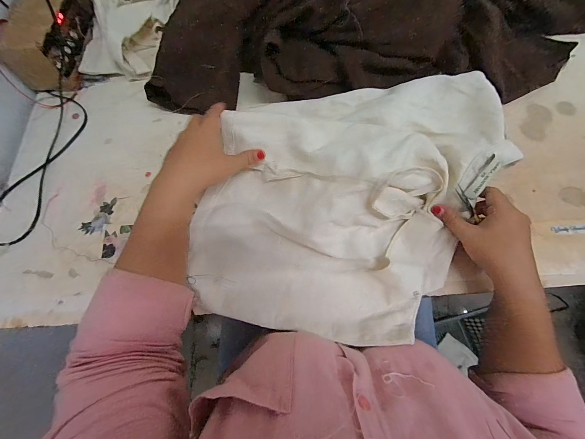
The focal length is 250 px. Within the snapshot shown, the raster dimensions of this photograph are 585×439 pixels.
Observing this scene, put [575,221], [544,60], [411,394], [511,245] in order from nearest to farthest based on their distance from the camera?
[411,394] < [511,245] < [575,221] < [544,60]

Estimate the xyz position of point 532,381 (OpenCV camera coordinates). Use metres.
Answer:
(0.249, 0.168, 0.263)

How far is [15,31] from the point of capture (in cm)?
37.3

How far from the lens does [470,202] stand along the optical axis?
0.326 metres

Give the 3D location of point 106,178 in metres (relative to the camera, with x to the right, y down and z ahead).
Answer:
(-0.284, -0.063, 0.385)

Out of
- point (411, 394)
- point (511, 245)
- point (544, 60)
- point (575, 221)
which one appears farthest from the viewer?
point (544, 60)

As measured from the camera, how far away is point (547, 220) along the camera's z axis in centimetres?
35.1

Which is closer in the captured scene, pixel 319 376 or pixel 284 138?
pixel 319 376

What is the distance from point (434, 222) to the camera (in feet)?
1.091

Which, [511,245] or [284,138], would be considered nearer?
[511,245]

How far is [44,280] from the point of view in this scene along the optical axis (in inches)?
13.10

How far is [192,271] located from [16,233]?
251mm

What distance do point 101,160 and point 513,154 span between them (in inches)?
22.96

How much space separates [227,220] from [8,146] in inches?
15.29

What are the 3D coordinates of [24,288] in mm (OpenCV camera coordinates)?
(-346, 90, 328)

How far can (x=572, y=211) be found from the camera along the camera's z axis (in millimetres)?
352

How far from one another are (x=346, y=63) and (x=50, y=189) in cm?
47.4

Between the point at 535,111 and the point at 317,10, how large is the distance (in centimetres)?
36.9

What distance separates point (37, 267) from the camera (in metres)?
0.339

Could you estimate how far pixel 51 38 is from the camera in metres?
0.395

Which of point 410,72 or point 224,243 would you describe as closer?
point 224,243

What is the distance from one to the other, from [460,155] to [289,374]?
33.4 centimetres

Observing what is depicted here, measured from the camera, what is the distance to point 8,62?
37.9cm
